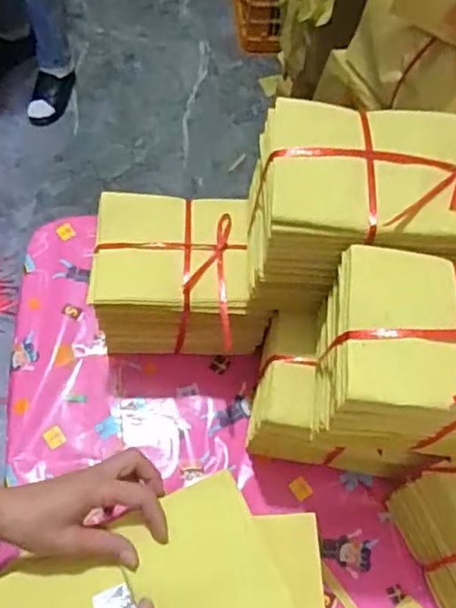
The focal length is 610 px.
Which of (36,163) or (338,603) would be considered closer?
(338,603)

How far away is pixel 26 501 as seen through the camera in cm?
44.2

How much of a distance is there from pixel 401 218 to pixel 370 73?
464mm

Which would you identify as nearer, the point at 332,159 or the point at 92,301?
the point at 332,159

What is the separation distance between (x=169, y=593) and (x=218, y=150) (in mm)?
1396

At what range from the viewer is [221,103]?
175.8cm

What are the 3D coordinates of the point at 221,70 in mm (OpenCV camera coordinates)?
(-19, -653, 1836)

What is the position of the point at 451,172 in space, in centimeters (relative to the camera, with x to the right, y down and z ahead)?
(16.5, -9.5, 46.8)

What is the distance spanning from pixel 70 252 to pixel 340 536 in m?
0.430

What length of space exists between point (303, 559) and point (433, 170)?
1.064 feet

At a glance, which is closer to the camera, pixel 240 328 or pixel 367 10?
pixel 240 328

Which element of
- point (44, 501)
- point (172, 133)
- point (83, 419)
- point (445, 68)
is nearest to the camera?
point (44, 501)

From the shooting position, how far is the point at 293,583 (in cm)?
47.3

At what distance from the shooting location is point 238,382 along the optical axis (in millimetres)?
650

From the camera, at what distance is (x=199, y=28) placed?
191.5 cm

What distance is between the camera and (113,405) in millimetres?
631

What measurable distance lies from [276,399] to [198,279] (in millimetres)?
127

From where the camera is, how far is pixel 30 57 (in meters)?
1.777

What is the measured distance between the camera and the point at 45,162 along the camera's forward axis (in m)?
1.692

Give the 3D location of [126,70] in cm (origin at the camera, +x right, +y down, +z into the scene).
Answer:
(-29.6, -66.3, 185.2)

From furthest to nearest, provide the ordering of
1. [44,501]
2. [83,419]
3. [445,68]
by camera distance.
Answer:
1. [445,68]
2. [83,419]
3. [44,501]

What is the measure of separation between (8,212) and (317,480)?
1.264 meters

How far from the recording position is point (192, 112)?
1772 mm
